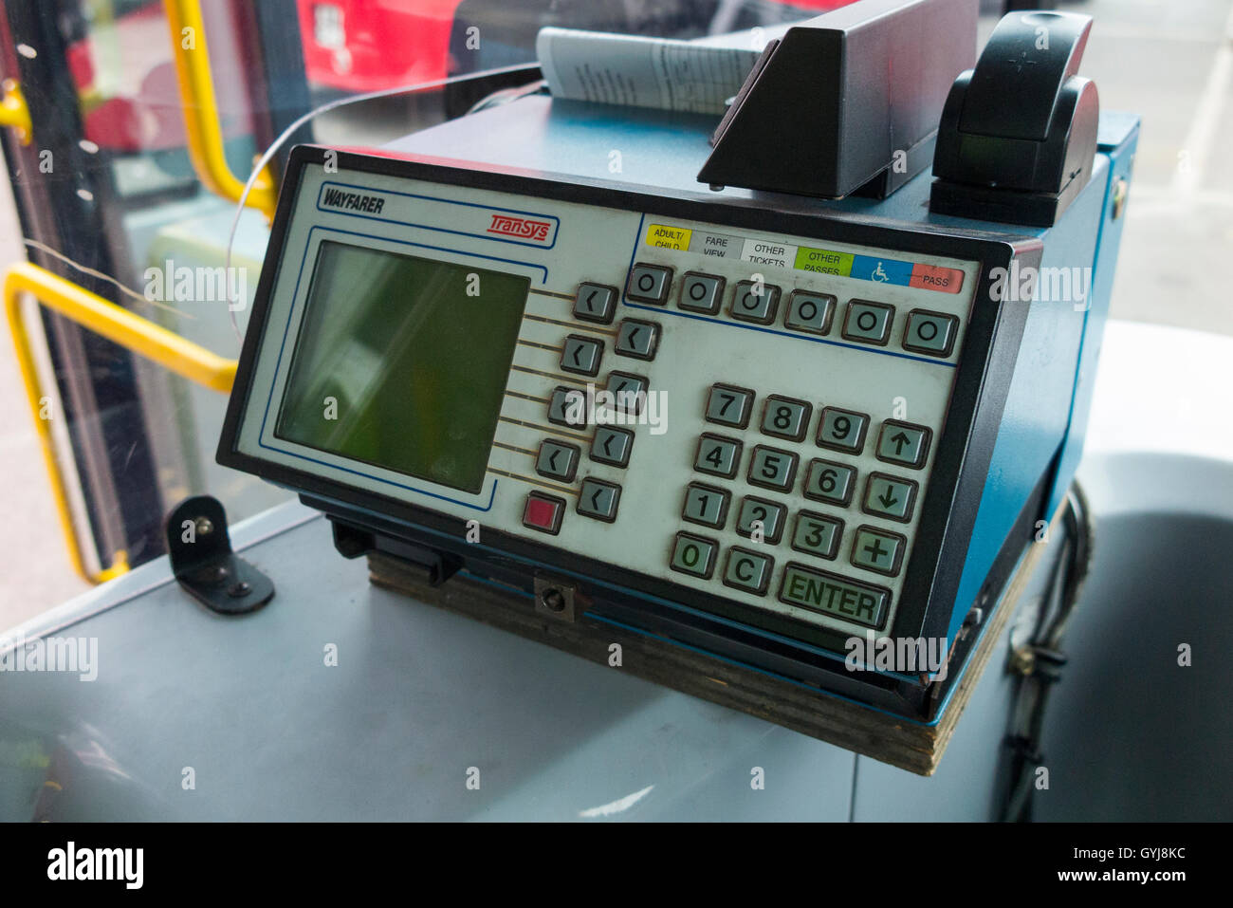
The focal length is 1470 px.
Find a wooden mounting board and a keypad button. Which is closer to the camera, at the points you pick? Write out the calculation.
Wooden mounting board: at (719, 671), depth: about 52.6 cm
Keypad button: at (834, 595), depth: about 44.8 cm
Compare the depths: 44.8 < 52.6
Closer to the camera: keypad button
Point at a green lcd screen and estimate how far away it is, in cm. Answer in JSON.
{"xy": [403, 361], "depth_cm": 51.2}
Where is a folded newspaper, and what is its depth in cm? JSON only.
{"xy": [652, 68], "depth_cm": 59.9}
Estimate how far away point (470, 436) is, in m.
0.501
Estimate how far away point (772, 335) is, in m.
0.460
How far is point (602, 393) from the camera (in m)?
0.479
